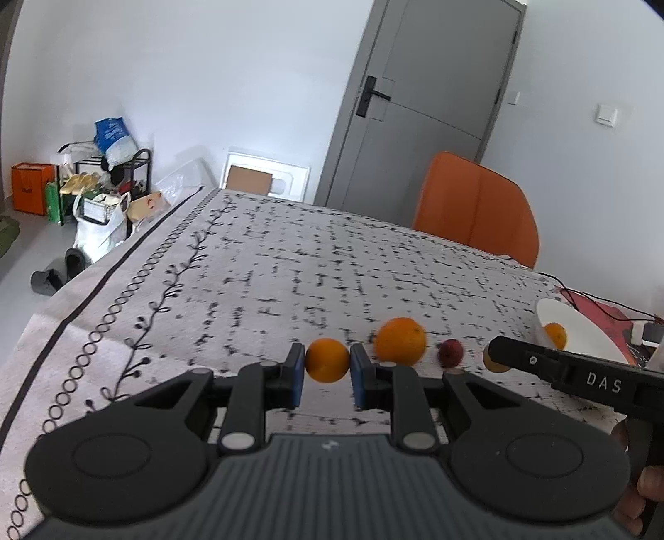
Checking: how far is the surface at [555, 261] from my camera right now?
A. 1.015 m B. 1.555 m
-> A. 1.015 m
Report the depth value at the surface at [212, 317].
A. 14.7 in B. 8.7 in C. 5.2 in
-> B. 8.7 in
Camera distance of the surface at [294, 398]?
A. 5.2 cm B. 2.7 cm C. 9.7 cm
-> C. 9.7 cm
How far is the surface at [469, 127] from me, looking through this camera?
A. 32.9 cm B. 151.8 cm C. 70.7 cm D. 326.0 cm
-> B. 151.8 cm
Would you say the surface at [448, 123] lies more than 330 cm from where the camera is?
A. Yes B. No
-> B. No
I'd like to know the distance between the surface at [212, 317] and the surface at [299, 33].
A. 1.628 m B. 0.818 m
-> A. 1.628 m
